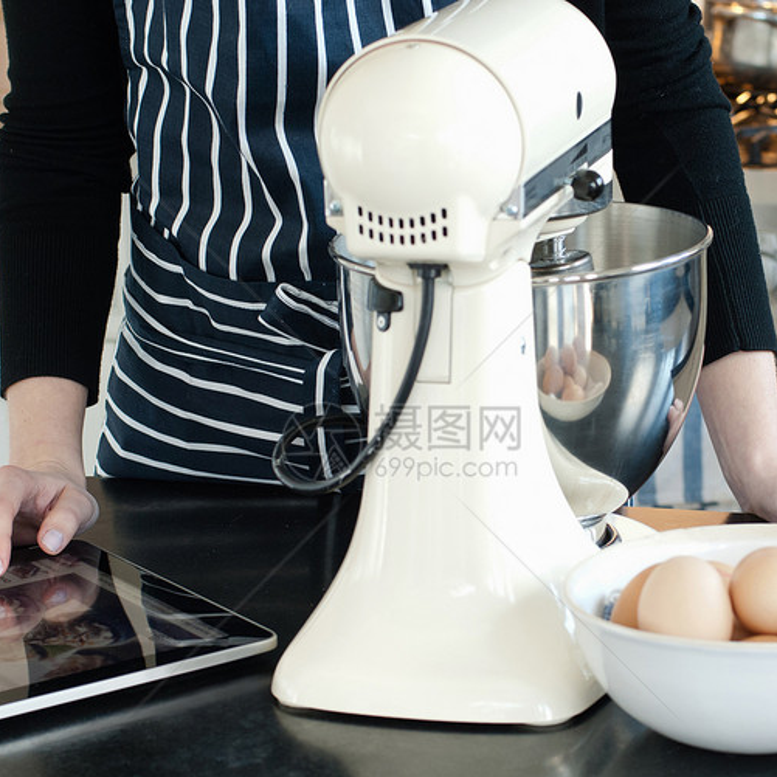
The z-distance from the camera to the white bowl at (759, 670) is 1.23 m.
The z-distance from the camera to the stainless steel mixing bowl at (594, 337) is 1.40 m.
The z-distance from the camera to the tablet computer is 1.46 m.
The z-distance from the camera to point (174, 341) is 1.93 m.
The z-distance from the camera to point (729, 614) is 1.27 m.
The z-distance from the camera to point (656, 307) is 1.42 m.
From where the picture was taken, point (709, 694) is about 1.25 m away.
